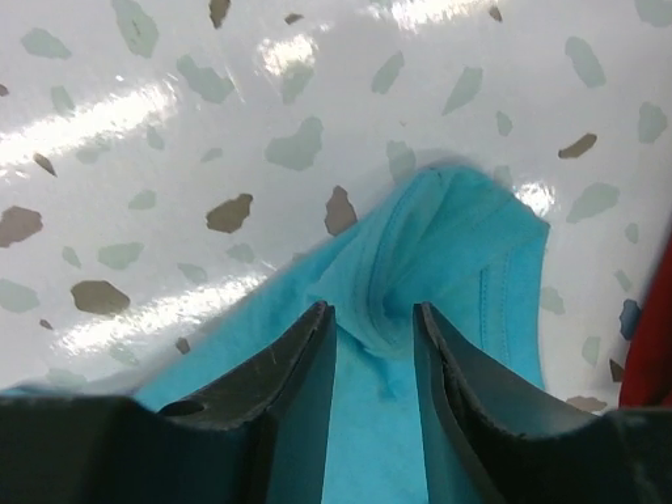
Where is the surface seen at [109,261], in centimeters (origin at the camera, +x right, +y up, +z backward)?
(-8.3, -0.3, -19.7)

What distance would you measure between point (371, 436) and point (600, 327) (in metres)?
0.104

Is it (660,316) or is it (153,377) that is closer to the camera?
(660,316)

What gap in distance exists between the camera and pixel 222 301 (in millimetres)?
201

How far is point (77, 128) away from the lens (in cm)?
18.1

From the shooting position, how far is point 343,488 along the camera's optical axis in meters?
0.225

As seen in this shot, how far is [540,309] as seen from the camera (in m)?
0.197

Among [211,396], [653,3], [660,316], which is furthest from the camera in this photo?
[660,316]

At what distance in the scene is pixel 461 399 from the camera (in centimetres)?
7.9

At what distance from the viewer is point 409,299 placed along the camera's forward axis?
7.39 inches

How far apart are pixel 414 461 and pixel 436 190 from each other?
122 mm

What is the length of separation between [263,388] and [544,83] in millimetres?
141

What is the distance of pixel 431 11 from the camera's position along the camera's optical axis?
16.3cm

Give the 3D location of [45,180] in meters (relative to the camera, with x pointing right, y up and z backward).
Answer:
(-0.101, 0.025, -0.187)

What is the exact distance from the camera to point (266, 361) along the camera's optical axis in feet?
0.323

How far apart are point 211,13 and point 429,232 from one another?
10.1 centimetres

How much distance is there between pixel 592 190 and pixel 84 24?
0.592 ft

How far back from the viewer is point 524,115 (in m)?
0.172

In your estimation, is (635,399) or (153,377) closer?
(635,399)

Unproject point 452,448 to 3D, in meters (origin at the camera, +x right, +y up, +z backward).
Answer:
(0.018, -0.029, -0.076)

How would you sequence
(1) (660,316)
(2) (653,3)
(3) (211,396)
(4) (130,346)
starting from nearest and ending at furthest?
(3) (211,396), (2) (653,3), (1) (660,316), (4) (130,346)

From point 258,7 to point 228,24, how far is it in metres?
0.011

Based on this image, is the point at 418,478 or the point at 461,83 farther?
the point at 418,478
